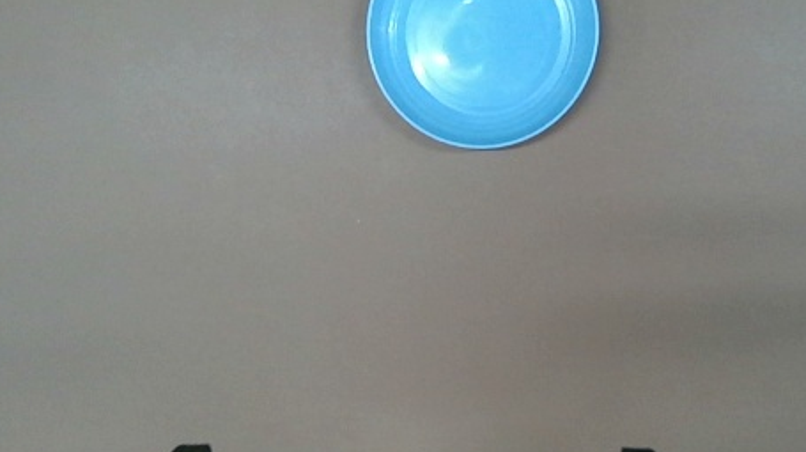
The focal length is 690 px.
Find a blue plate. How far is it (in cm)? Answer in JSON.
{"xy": [482, 29], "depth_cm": 60.4}
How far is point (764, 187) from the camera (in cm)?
61.6
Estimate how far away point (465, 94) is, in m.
0.612
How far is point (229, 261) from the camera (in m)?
0.649
